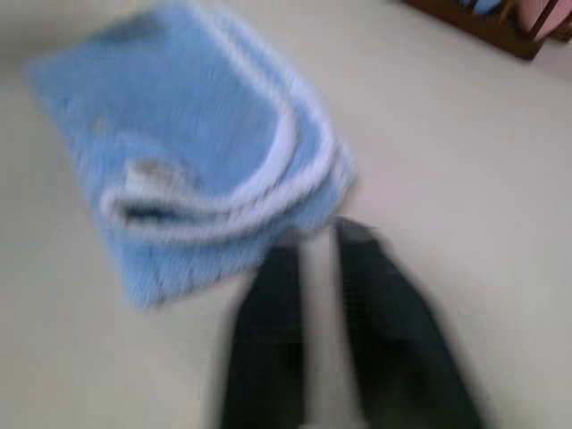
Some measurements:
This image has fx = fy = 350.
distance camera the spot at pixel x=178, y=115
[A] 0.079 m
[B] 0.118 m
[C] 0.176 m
[C]
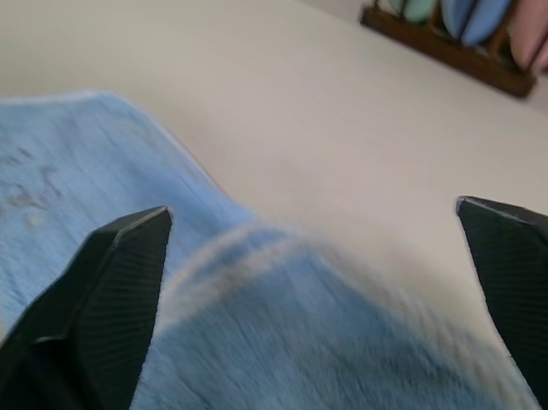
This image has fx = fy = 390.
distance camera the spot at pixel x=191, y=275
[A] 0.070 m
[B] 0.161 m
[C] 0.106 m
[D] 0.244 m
[B]
